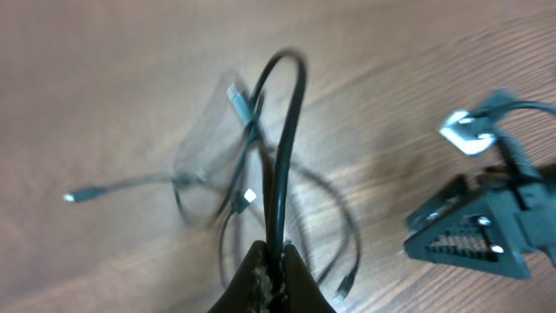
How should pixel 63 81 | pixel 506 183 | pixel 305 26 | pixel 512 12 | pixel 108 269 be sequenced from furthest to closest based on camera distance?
pixel 512 12 → pixel 305 26 → pixel 63 81 → pixel 108 269 → pixel 506 183

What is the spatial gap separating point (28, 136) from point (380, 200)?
45.2 cm

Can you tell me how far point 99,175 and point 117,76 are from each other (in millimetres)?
129

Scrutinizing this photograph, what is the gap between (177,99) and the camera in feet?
1.215

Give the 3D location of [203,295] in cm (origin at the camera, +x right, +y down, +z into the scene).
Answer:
(-8.9, 16.4, 33.4)

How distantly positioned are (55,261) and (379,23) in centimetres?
53.7

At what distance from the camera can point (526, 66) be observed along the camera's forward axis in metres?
0.461

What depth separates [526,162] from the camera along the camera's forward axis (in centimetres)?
22.1

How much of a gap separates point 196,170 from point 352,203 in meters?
0.209

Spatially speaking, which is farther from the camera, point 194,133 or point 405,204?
point 405,204

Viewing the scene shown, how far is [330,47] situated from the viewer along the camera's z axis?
41.6 centimetres

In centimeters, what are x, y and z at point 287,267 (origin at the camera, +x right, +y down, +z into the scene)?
(0.2, 2.9, 7.3)

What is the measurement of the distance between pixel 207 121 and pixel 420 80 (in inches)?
12.67

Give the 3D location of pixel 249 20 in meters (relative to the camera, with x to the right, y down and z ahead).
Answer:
(-0.042, -0.197, 0.405)

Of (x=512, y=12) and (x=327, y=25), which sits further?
(x=512, y=12)

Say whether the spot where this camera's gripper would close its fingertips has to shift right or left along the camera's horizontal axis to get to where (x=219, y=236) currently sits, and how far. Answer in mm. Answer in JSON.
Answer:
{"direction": "left", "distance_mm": 72}

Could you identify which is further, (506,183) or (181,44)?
(181,44)

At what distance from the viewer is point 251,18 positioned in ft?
1.332

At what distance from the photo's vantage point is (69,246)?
32.3 cm

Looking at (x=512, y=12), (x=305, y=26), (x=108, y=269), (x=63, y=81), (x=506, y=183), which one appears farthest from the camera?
(x=512, y=12)

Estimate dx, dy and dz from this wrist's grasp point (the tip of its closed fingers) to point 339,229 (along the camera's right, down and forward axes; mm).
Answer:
(80, 62, 275)

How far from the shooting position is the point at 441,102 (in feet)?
1.399

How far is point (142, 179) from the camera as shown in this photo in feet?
1.137

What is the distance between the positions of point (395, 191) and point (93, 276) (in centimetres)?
39.2

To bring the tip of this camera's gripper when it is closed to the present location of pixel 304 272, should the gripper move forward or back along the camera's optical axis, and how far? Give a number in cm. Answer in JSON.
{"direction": "back", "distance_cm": 2.4}

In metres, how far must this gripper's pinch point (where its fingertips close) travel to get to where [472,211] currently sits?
0.184

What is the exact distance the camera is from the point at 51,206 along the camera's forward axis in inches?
12.88
